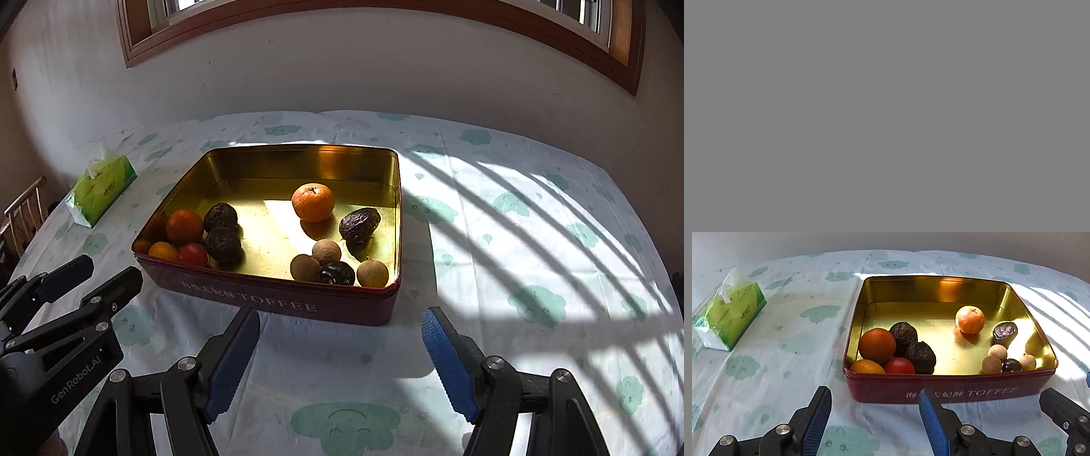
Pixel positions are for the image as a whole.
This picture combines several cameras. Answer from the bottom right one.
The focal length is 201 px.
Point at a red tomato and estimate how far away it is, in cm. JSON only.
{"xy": [899, 366], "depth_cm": 20.1}
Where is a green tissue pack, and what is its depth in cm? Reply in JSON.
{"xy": [732, 316], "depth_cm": 27.2}
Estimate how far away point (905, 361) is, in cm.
20.4
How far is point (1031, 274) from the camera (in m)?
0.384
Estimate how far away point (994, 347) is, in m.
0.211
